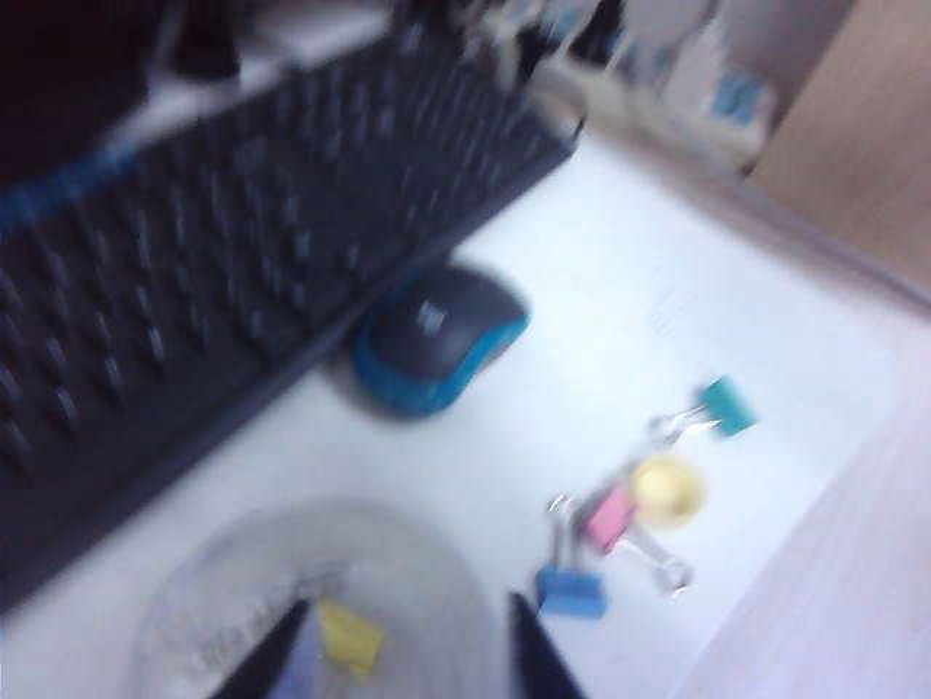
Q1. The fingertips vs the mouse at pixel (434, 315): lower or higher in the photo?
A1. lower

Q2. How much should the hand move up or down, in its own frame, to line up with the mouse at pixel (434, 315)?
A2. 4.5 cm down

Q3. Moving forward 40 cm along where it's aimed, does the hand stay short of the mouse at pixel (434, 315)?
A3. no

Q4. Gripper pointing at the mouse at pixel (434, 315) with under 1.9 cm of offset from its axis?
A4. no

